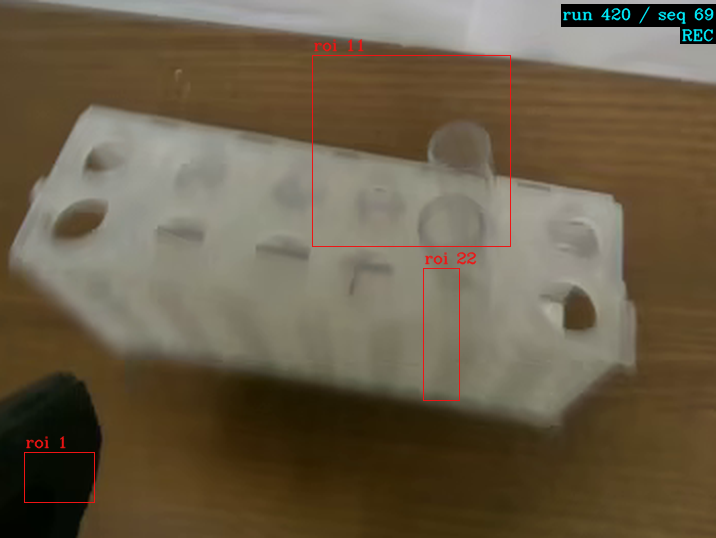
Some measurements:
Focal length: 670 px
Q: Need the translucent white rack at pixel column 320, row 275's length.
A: About 7.4 inches
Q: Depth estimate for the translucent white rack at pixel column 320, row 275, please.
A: About 7.9 inches
